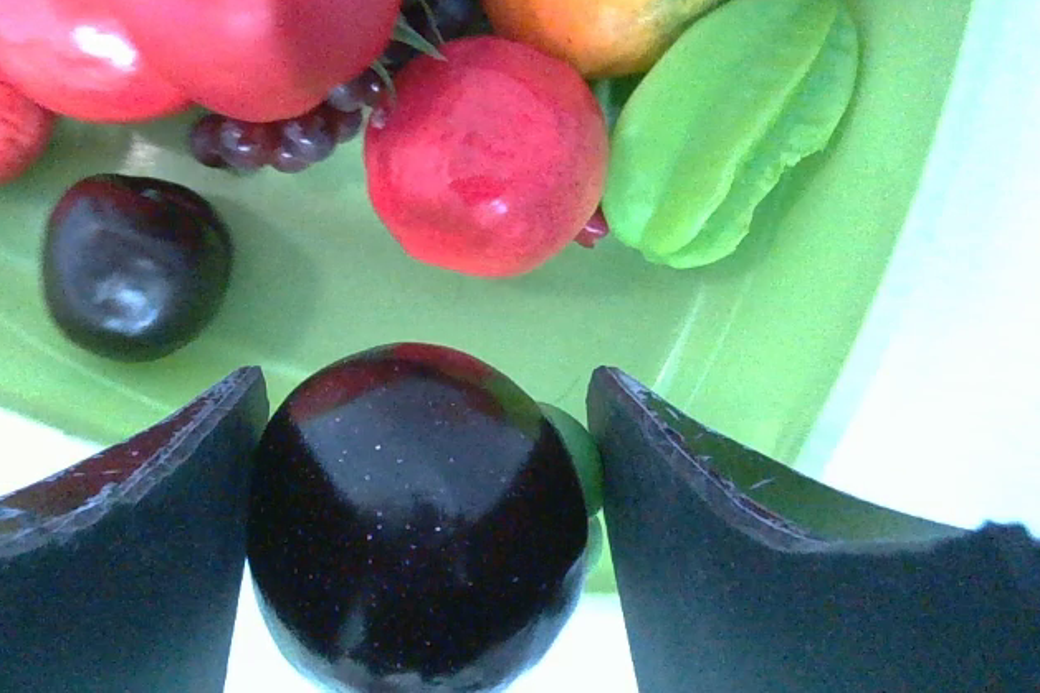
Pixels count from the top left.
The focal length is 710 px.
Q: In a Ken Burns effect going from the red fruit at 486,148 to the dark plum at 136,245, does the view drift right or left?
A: Left.
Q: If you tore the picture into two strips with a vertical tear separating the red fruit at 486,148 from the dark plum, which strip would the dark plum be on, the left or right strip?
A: Left.
